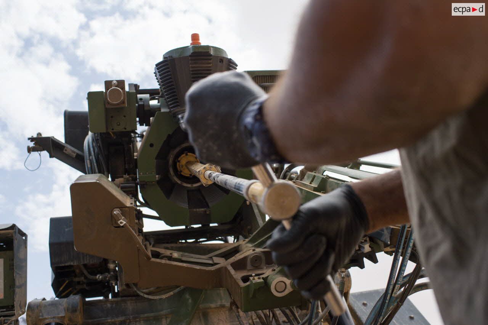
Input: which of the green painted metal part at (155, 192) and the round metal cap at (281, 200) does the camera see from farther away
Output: The green painted metal part.
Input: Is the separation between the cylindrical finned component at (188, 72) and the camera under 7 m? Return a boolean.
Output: True
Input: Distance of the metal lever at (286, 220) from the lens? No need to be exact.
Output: 159 cm.
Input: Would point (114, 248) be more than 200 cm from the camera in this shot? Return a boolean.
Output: True
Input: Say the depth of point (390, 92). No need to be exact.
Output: 127 cm.
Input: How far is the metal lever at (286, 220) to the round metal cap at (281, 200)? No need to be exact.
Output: 10 cm.
